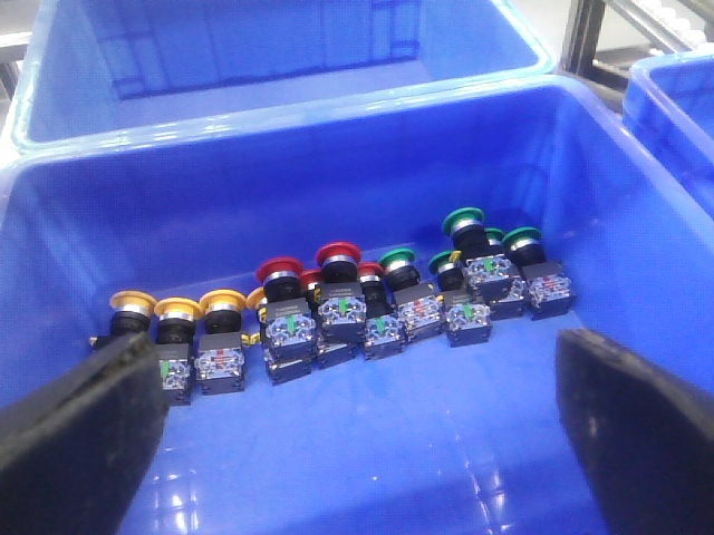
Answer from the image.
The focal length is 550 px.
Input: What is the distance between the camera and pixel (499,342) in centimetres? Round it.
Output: 46
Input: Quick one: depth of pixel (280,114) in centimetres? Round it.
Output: 40
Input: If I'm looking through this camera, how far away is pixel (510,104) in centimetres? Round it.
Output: 43
